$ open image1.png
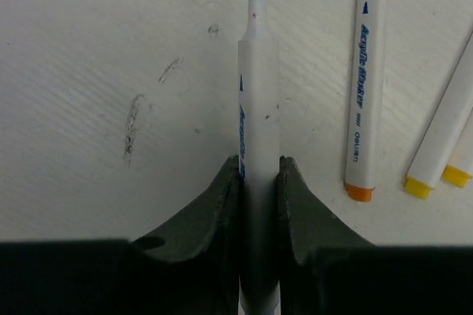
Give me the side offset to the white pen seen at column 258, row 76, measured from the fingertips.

1 millimeter left, more or less.

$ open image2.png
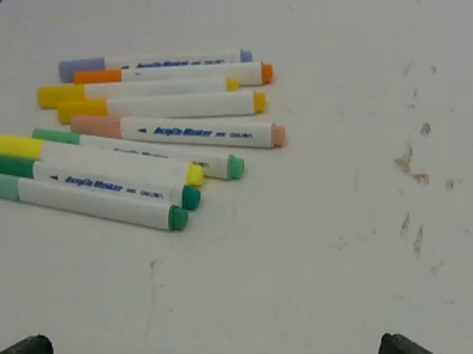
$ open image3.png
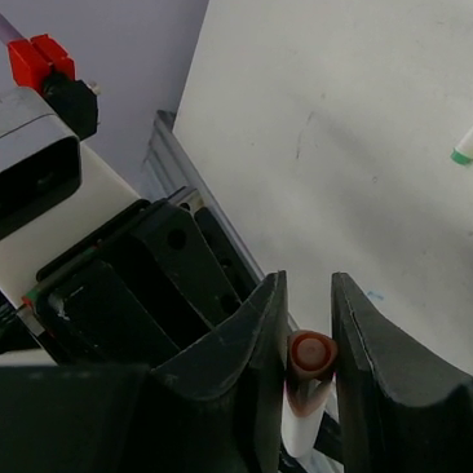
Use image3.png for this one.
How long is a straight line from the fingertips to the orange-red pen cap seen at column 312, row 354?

The fingertips are 40 millimeters from the orange-red pen cap seen at column 312, row 354.

